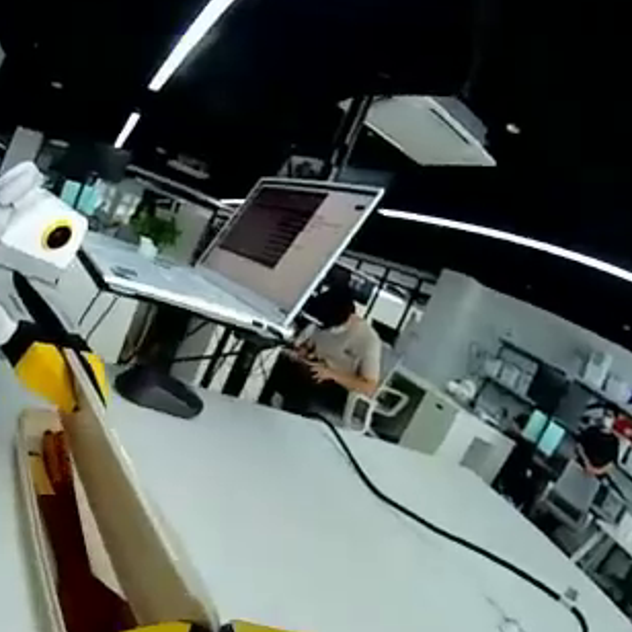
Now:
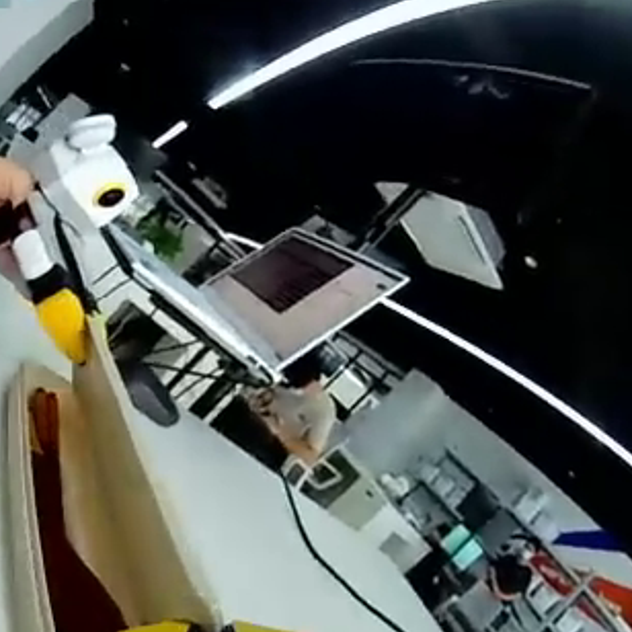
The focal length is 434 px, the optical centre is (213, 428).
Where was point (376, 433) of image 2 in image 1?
[429, 344]
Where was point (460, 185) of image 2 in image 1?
[392, 80]
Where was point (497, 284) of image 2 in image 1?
[489, 160]
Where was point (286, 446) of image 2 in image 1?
[343, 385]
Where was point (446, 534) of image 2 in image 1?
[525, 423]
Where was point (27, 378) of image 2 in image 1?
[28, 429]
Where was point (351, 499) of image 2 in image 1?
[423, 417]
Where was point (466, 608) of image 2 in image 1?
[565, 492]
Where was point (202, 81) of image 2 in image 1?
[137, 68]
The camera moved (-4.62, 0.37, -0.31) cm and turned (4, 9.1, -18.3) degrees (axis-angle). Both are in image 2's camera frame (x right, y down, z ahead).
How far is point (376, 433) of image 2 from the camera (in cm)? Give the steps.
Match in image 1: (429, 344)
Lens distortion: too large to triangulate
Estimated depth ≈ 474.6 cm
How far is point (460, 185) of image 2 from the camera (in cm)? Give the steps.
Match in image 1: (392, 80)
Lens distortion: too large to triangulate
Estimated depth ≈ 46.8 cm
